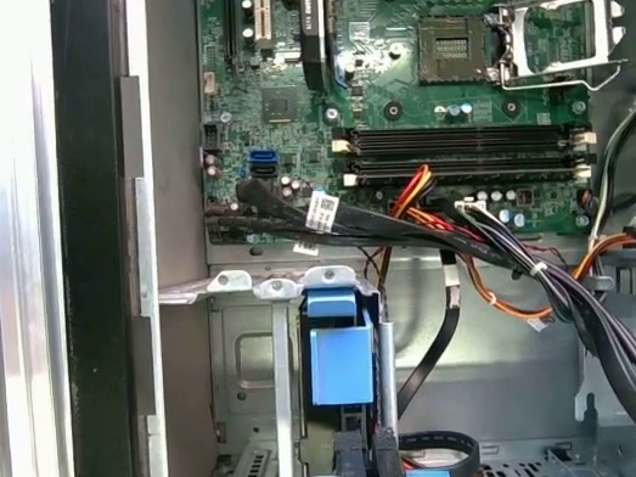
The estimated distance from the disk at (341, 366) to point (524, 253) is 127 millimetres.
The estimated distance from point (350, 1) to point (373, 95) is 61 millimetres.
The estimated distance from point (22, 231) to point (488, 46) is 325 millimetres.
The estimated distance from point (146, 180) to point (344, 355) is 87 millimetres.
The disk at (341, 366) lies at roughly 164 millimetres from the camera.
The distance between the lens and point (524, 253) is 238 millimetres.
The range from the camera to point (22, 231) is 326 millimetres.
